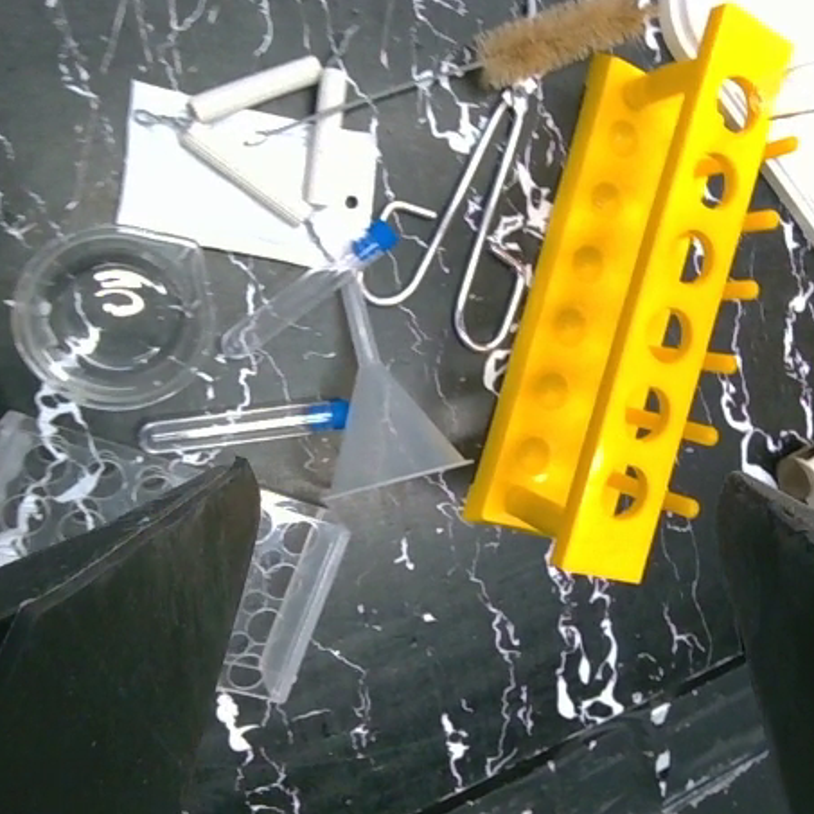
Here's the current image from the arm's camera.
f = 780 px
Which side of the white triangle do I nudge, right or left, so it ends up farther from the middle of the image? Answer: right
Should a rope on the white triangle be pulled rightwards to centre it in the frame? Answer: yes
